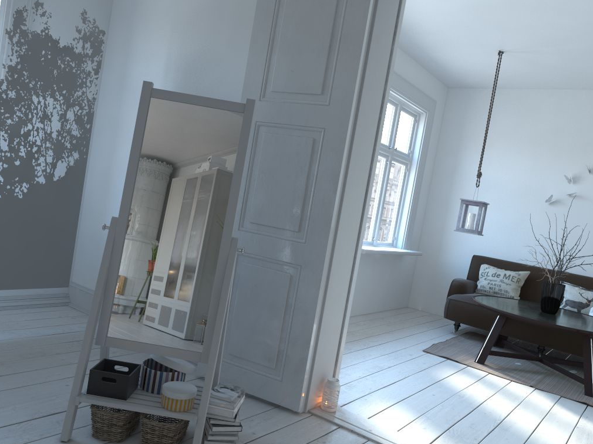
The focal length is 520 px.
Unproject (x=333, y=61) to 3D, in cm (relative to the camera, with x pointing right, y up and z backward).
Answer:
(19, 82, -267)

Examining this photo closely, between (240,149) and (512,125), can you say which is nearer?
(240,149)

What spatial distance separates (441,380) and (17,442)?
2747 mm

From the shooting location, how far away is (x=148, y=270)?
220cm

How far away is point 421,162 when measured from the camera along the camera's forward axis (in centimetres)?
611

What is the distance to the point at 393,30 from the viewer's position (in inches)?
113

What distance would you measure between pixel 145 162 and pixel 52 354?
145 cm

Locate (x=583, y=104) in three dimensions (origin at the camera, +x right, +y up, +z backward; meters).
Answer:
(3.11, 1.28, -5.66)

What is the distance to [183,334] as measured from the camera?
2190mm

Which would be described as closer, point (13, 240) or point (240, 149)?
point (240, 149)

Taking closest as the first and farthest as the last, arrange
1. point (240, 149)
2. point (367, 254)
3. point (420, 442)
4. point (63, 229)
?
point (240, 149) → point (420, 442) → point (63, 229) → point (367, 254)

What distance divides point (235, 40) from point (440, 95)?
3.84 m

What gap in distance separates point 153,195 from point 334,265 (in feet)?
3.35

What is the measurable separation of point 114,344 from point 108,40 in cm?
271

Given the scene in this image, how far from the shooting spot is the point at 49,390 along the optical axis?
2.48 m

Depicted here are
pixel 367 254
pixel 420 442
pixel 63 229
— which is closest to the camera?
pixel 420 442

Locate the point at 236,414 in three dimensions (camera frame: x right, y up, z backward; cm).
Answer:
(-25, -82, -218)

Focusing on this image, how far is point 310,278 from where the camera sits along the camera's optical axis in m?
2.67

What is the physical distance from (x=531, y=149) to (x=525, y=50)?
4.77 feet

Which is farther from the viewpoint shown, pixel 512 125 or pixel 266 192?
pixel 512 125

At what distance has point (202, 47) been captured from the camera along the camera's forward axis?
11.1 ft

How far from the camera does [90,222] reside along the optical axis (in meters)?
3.98

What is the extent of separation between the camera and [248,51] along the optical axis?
2.90m
